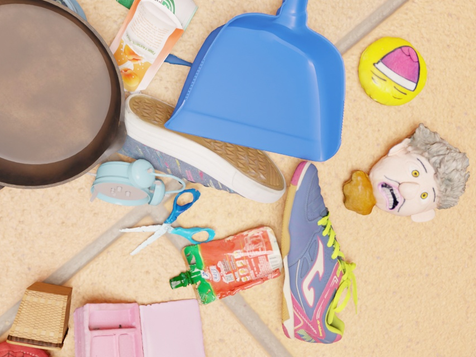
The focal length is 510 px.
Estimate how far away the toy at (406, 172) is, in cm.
69.0
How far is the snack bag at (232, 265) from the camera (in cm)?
68.9
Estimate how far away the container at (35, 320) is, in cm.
63.2
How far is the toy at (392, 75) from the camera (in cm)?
68.9
